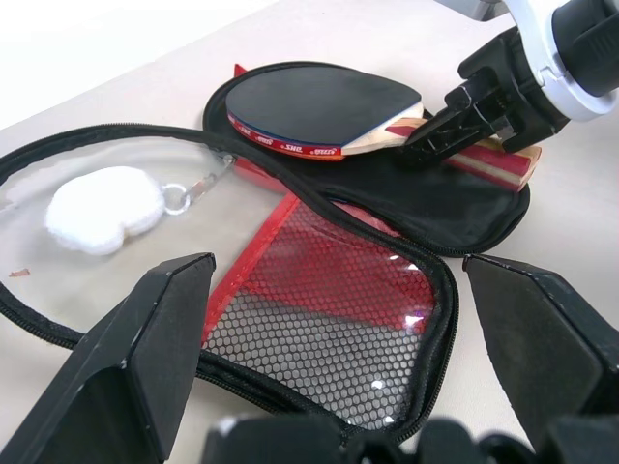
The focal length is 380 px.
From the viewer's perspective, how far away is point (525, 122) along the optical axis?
0.215 metres

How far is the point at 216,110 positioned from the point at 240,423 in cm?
30.8

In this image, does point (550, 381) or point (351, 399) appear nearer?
point (550, 381)

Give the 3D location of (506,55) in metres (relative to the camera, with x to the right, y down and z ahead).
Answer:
(0.105, -0.095, 0.202)

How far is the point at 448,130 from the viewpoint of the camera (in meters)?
0.241

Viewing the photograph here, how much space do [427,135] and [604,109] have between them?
0.094 m

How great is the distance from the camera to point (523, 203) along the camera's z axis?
0.263 meters

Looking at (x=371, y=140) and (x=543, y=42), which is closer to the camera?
(x=543, y=42)

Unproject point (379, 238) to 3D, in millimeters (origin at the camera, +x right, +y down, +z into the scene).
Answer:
(42, 3, 227)

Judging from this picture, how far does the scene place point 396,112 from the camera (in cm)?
28.9

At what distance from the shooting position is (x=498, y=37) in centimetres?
20.7

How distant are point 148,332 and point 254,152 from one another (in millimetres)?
205

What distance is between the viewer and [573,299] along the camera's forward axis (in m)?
0.070

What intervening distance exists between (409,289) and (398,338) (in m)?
0.032

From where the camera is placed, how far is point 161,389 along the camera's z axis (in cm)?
6.7

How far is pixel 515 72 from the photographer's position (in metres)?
0.202

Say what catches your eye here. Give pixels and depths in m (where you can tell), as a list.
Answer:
- case [329,309]: 0.197 m
- table tennis paddle [309,105]

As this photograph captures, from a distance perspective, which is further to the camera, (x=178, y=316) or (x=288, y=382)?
(x=288, y=382)
